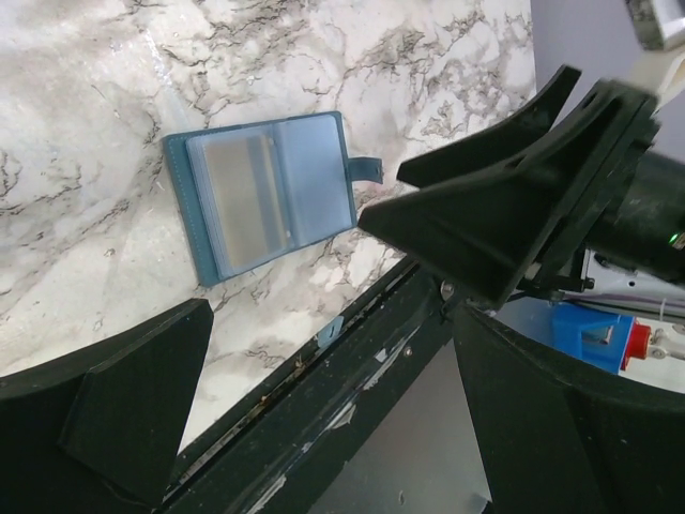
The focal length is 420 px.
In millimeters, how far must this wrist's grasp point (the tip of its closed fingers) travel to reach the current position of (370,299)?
289

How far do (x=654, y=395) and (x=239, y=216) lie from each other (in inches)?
10.34

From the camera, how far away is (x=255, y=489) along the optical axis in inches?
13.87

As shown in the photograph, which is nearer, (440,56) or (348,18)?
(348,18)

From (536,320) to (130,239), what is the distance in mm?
737

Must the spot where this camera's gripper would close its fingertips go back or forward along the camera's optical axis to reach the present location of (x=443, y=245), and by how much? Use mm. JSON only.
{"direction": "forward", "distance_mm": 53}

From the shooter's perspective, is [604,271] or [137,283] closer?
[137,283]

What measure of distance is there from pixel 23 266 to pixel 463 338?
0.225m

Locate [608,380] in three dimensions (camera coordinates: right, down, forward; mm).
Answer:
(52, 23, 82)

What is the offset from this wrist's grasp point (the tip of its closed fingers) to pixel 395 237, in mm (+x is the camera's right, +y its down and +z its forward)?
(31, -31, 60)

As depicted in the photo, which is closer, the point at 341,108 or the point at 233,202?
the point at 233,202

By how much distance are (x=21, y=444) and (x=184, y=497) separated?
11.48 inches

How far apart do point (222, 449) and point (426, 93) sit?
40.1cm

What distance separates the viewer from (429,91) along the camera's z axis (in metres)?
0.459

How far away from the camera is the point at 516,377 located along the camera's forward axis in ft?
0.307

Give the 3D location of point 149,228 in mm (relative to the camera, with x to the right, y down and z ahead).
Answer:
(-123, -21, 263)

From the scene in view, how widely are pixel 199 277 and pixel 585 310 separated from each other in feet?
2.605

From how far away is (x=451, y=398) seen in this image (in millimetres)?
584

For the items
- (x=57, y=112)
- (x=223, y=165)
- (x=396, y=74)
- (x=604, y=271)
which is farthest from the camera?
(x=604, y=271)

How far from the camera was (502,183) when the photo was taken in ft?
0.592

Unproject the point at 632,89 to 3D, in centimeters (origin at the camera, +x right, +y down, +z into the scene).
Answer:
(9.9, -5.9, 14.3)

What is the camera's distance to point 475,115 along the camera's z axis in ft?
1.770

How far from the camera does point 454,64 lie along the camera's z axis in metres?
0.489

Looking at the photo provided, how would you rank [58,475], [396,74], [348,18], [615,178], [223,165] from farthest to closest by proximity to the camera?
[396,74] > [348,18] > [223,165] > [615,178] > [58,475]

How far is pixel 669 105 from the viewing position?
603mm

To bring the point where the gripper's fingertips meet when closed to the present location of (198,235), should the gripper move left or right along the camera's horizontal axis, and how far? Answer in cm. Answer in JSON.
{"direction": "left", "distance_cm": 9.2}

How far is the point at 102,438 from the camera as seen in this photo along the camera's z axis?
85mm
